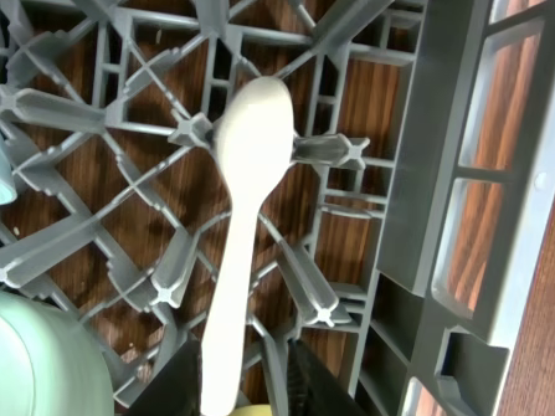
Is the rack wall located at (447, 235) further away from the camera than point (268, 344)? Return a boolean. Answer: False
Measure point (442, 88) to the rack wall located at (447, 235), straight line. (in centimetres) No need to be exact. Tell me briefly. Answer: ~6 cm
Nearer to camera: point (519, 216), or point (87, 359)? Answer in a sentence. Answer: Point (519, 216) is closer to the camera.
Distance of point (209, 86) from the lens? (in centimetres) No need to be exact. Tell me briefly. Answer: Maybe 19 cm.
